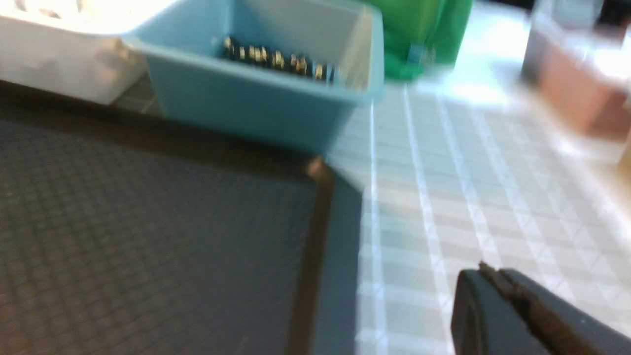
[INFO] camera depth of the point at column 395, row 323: 287 millimeters
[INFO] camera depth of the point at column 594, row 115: 589 millimeters
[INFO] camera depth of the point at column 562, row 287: 342 millimeters
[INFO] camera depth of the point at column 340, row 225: 312 millimeters
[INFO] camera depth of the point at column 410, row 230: 368 millimeters
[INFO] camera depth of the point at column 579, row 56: 633 millimeters
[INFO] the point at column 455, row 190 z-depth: 429 millimeters
